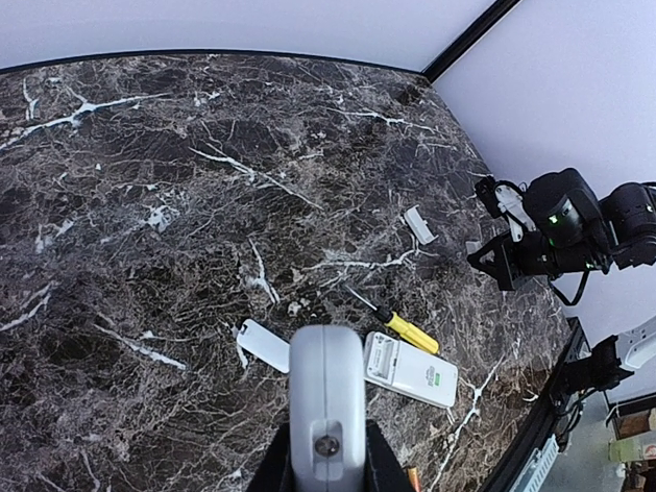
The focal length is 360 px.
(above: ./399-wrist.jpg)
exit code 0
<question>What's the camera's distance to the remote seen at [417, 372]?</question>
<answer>14.8 inches.</answer>
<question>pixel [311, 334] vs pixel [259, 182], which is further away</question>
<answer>Pixel [259, 182].</answer>
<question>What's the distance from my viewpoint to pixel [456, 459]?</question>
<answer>14.6 inches.</answer>
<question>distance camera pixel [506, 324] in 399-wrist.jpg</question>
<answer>21.1 inches.</answer>
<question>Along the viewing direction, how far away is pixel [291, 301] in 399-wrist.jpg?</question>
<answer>13.9 inches.</answer>
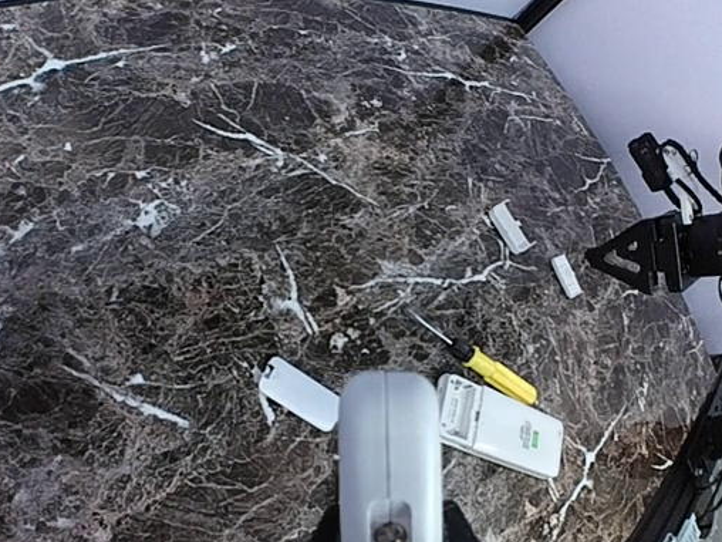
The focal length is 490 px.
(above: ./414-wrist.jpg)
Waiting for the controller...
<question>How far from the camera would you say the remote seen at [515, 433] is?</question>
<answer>14.6 inches.</answer>
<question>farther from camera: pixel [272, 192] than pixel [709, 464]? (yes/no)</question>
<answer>No.</answer>
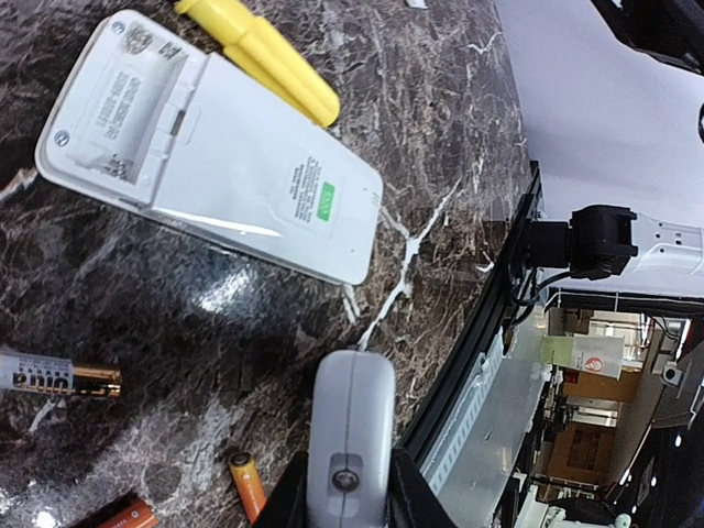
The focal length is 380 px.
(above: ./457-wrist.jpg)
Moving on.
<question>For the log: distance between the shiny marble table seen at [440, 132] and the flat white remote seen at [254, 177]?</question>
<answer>7.6 inches.</answer>
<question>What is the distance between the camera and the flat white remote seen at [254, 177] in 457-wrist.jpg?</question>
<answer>4.6 inches.</answer>
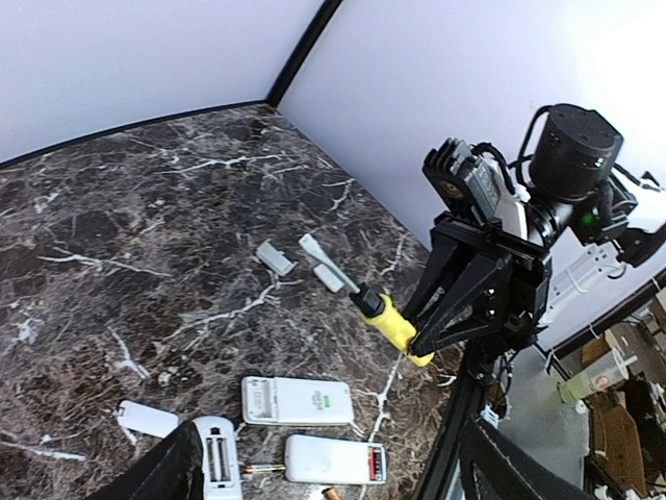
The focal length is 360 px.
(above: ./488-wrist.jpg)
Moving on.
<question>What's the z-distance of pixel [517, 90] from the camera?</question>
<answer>24.3 inches.</answer>
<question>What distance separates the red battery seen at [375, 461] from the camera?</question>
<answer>15.1 inches.</answer>
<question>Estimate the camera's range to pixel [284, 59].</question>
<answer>31.8 inches.</answer>
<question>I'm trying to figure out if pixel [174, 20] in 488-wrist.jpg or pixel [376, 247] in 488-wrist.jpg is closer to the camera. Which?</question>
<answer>Pixel [174, 20] in 488-wrist.jpg.</answer>
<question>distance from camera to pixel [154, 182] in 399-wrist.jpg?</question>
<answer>12.8 inches.</answer>
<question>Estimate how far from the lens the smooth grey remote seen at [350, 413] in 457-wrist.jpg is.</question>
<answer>2.8 inches.</answer>
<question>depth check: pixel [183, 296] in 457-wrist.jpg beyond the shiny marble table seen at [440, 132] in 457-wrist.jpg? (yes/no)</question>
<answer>No.</answer>
